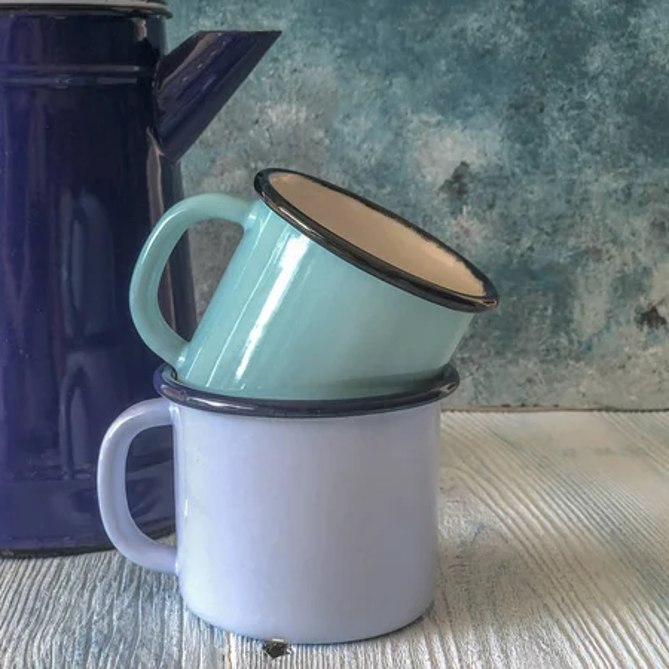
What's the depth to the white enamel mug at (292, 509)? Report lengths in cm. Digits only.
51.0
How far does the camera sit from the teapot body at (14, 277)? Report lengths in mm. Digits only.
574
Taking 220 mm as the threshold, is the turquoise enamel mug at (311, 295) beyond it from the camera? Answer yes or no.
yes
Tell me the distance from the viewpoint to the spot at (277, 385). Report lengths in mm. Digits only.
508
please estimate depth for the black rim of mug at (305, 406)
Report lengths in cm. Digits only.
49.8
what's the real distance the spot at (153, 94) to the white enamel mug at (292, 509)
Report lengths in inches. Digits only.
6.6
